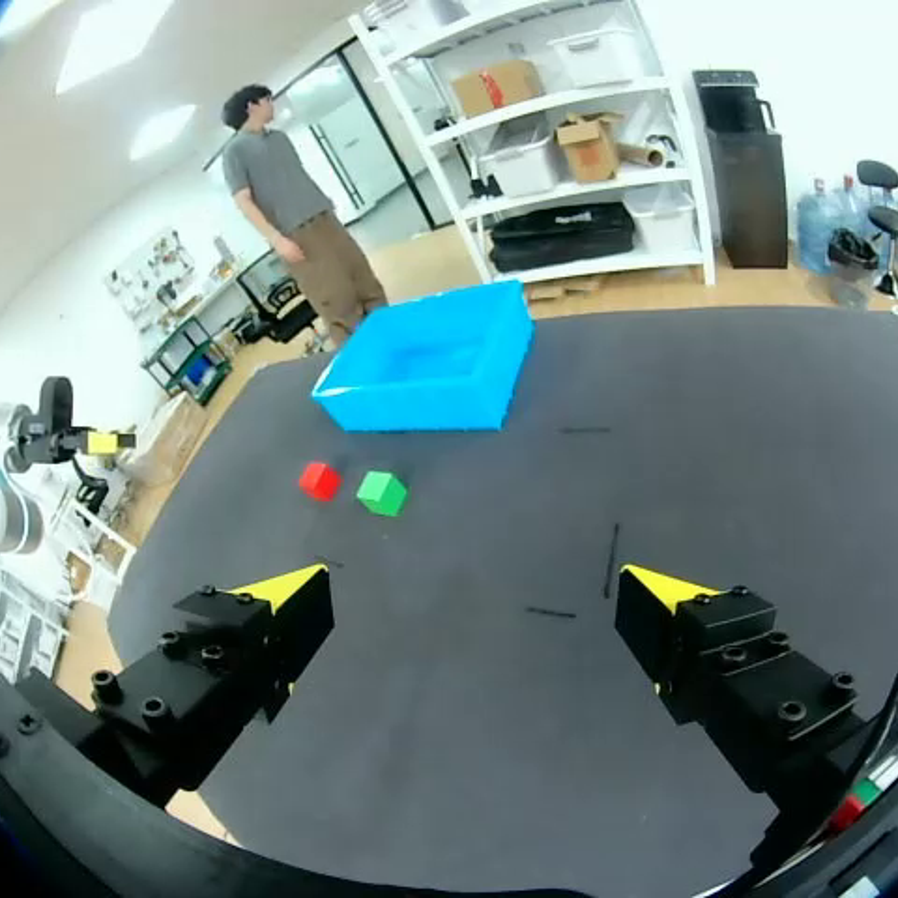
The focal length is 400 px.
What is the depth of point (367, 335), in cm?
50.6
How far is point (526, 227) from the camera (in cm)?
177.7
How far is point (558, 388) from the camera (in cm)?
39.5
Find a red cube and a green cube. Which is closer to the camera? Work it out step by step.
Red cube: at (318, 481), depth ~ 40.2 cm
Green cube: at (382, 491), depth ~ 35.2 cm
Comparison: 35.2 < 40.2
Closer to the camera: green cube
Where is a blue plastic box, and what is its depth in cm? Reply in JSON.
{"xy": [431, 363], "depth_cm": 50.6}
